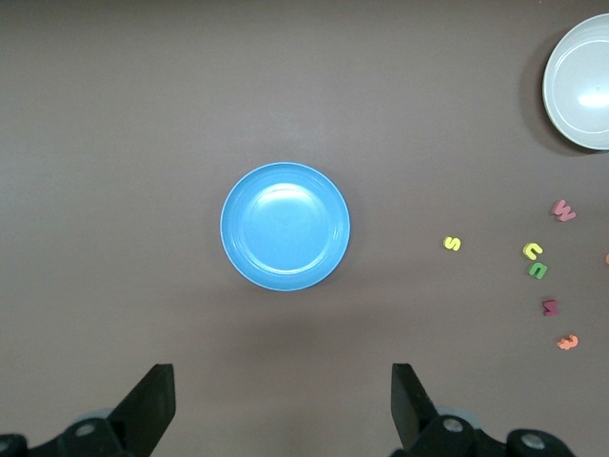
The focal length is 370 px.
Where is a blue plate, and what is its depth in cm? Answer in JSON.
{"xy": [284, 221], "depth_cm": 58.3}
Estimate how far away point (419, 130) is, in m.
0.576
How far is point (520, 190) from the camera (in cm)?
58.7
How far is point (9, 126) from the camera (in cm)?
56.8
